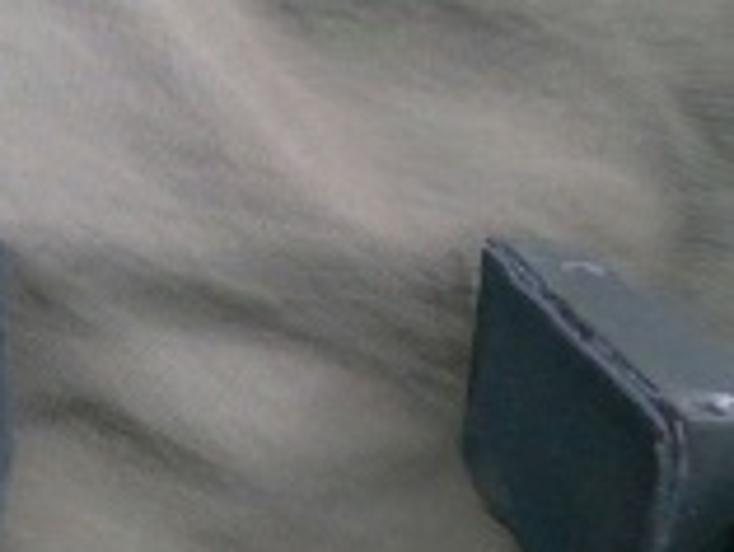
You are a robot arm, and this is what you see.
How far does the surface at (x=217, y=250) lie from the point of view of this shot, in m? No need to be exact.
About 0.12 meters.
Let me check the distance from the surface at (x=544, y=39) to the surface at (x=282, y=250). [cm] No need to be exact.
They're about 5 centimeters apart.
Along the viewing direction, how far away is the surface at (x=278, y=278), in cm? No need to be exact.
Maybe 12 centimeters.
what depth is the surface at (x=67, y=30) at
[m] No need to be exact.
Around 0.12 meters.
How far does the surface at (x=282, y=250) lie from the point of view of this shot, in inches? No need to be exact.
5 inches, roughly.
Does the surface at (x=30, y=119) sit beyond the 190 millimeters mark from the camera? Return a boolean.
False
